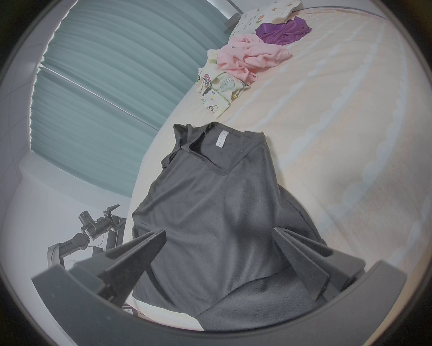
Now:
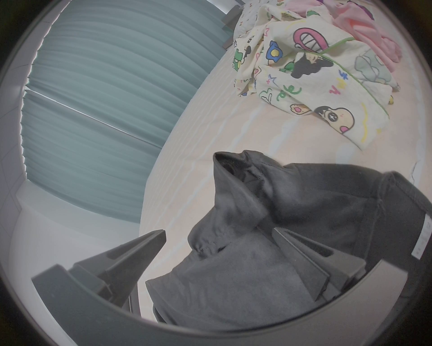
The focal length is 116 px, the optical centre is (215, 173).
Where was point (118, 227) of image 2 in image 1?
[111, 199]
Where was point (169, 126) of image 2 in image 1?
[167, 112]
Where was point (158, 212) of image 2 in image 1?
[149, 168]
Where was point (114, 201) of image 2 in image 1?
[110, 174]
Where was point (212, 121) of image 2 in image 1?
[187, 111]
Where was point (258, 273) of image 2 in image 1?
[177, 162]
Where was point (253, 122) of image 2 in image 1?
[197, 112]
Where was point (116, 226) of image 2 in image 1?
[109, 198]
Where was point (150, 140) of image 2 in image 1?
[149, 122]
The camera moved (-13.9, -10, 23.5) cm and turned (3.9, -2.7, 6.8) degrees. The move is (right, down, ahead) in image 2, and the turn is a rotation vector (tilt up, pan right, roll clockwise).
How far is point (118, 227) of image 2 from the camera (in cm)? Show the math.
In image 1: (111, 199)
Lens distortion: too large to triangulate
Depth by eye ≈ 153.3 cm
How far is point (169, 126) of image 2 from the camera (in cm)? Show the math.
In image 1: (167, 112)
Lens distortion: too large to triangulate
Depth by eye ≈ 120.9 cm
